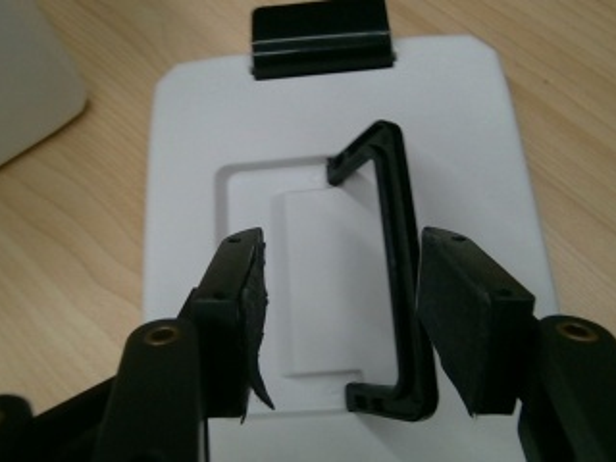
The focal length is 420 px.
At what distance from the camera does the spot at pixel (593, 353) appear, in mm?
The depth is 62 millimetres.
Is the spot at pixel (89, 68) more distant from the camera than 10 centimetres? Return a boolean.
True
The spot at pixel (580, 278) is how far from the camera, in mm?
Maybe 194 millimetres.
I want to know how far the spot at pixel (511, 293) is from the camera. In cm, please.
Close to 7.0 centimetres.
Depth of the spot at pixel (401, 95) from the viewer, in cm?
20.8 centimetres or so.
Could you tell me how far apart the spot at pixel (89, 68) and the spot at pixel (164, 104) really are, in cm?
Around 6.9 centimetres, point to point.
